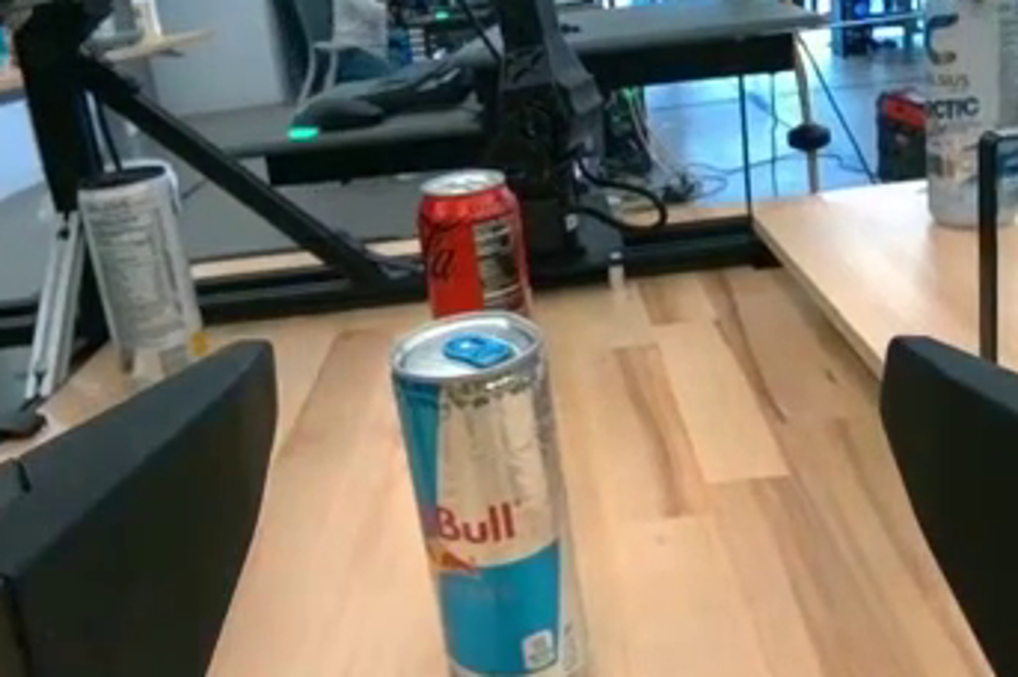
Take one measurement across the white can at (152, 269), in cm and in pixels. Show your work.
Real size ≈ 5.4 cm
Endpoints: (100, 283), (186, 261)
Size in the image = √((186 − 100)² + (283 − 261)²) = 89 px
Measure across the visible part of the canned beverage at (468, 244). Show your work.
Real size ≈ 6.4 cm
Endpoints: (424, 251), (524, 237)
Size in the image = √((524 − 424)² + (251 − 237)²) = 101 px
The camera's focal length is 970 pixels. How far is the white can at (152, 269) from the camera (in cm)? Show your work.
Distance = focal length × real size / size in the image = 970 × 5.4 / 89 = 58.9 cm
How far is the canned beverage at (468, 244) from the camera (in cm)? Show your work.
Distance = focal length × real size / size in the image = 970 × 6.4 / 101 = 61.5 cm
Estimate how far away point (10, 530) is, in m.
0.06
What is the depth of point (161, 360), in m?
0.62
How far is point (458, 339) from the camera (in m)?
0.33
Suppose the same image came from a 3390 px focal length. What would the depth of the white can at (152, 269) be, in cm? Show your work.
Distance = focal length × real size / size in the image = 3390 × 5.4 / 89 = 205.7 cm
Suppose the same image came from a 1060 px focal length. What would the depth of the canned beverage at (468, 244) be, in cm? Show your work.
Distance = focal length × real size / size in the image = 1060 × 6.4 / 101 = 67.2 cm
